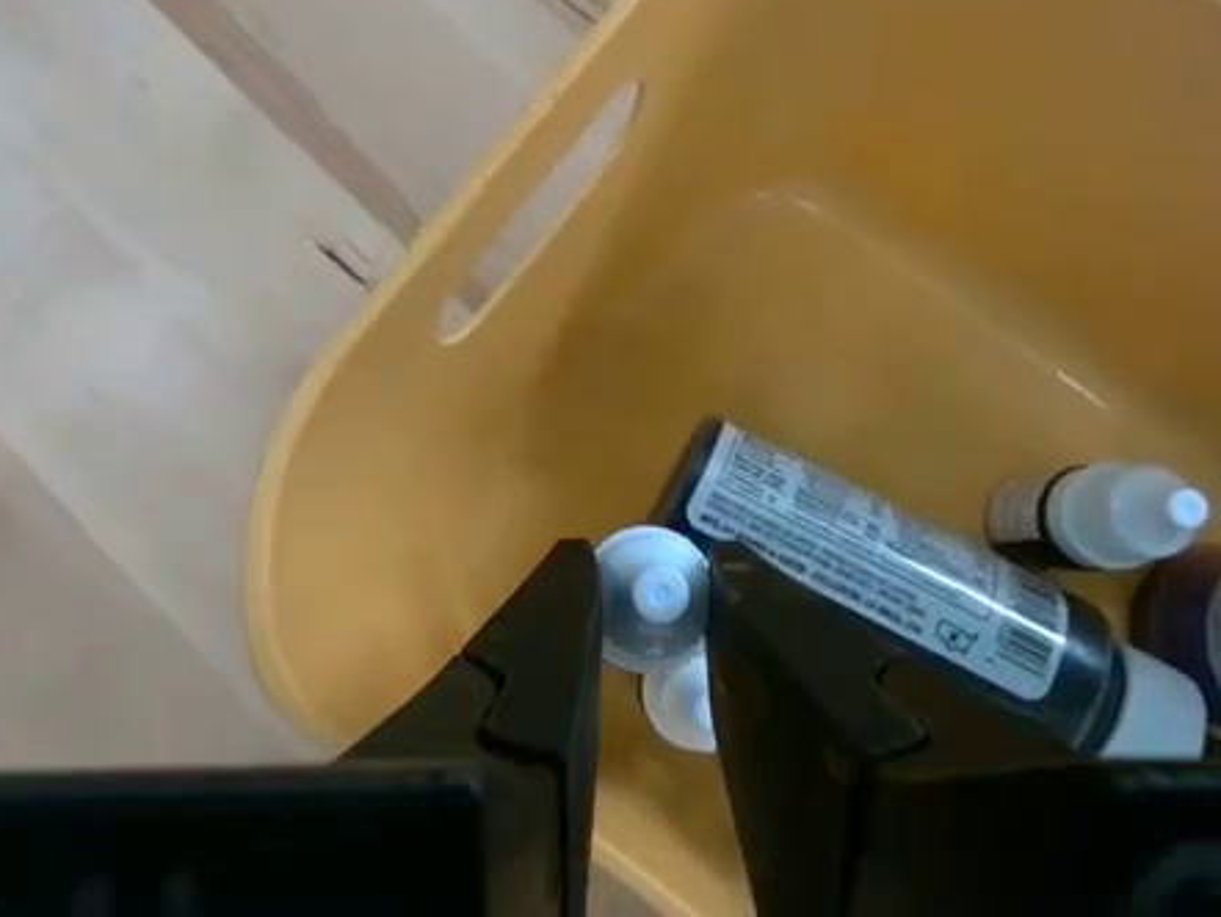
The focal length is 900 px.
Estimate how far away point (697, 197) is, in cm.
18.4
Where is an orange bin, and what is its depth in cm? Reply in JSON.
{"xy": [1004, 225], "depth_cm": 17.8}
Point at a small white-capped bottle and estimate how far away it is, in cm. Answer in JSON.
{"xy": [653, 562], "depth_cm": 9.9}
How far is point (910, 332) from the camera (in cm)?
18.6
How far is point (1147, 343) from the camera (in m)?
0.177
